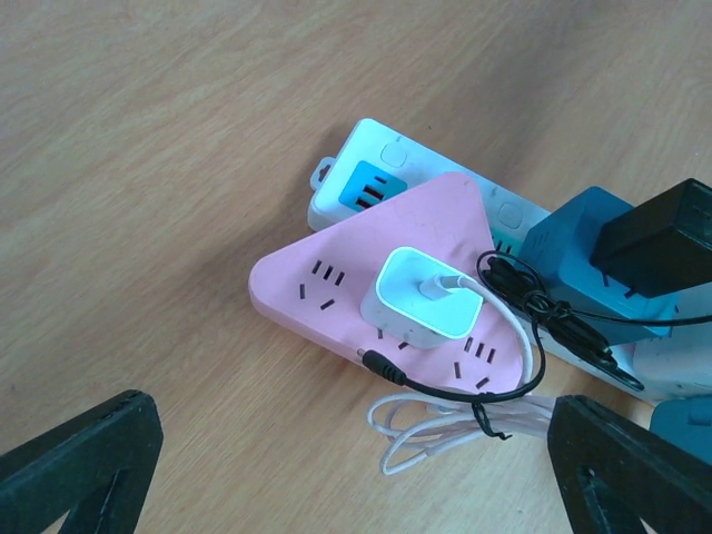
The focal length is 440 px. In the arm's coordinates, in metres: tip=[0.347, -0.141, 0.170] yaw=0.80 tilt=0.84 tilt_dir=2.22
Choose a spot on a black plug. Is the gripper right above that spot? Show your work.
Black plug: pixel (656, 239)
Going straight down, the gripper lands at: (308, 427)
Error right in the image ~ 0.123 m
Error up in the image ~ 0.068 m
Image right, in the arm's axes = (cos(yaw), sin(yaw)) = (cos(0.80), sin(0.80)) = (0.697, 0.717)
Image up, in the arm's axes = (-sin(yaw), cos(yaw)) = (-0.717, 0.697)
Move = error right * image right + error up * image up = 0.123 * (0.697, 0.717) + 0.068 * (-0.717, 0.697) = (0.037, 0.136) m
Goal = tip + move = (0.347, -0.141) + (0.037, 0.136) = (0.384, -0.005) m
Distance to move = sqrt(0.037**2 + 0.136**2) = 0.141 m
Lined up (within 0.02 m)? 0.141 >= 0.02, so no
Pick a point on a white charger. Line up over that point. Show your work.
White charger: pixel (428, 298)
Going straight down, the gripper lands at: (308, 427)
Error right in the image ~ 0.039 m
Error up in the image ~ 0.048 m
Image right, in the arm's axes = (cos(yaw), sin(yaw)) = (cos(0.80), sin(0.80)) = (0.697, 0.717)
Image up, in the arm's axes = (-sin(yaw), cos(yaw)) = (-0.717, 0.697)
Move = error right * image right + error up * image up = 0.039 * (0.697, 0.717) + 0.048 * (-0.717, 0.697) = (-0.007, 0.061) m
Goal = tip + move = (0.347, -0.141) + (-0.007, 0.061) = (0.340, -0.080) m
Distance to move = sqrt((-0.007)**2 + 0.061**2) = 0.061 m
Already lined up (within 0.02 m)? 0.061 >= 0.02, so no
